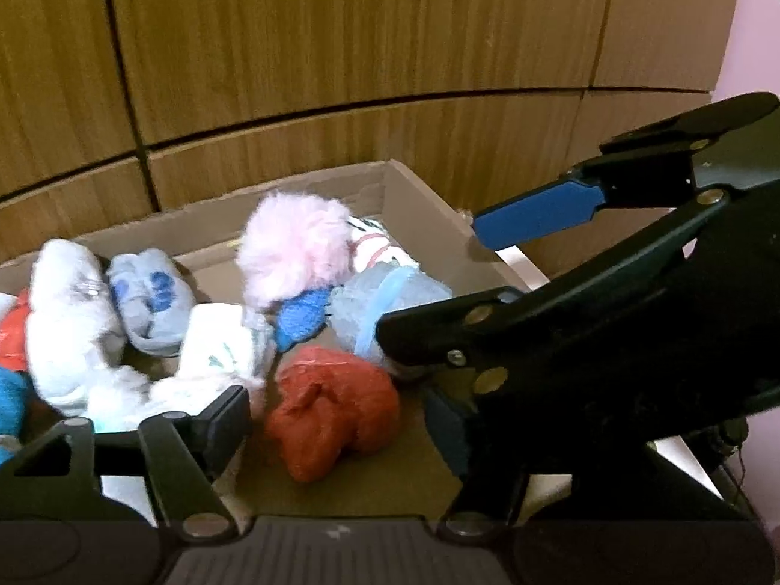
1. From the pink fuzzy toy near (295, 248), in which camera directions and by how much does the cardboard box near (405, 479) lie? Left/right, up/down, forward/back please. I need it in centimetres. A rough figure will do.
5 cm to the right, 9 cm down, 3 cm back
2. Does the pink fuzzy toy exceed the width that fits between gripper fingers opened to 9.1 cm? Write 1 for yes and 0 for no.
0
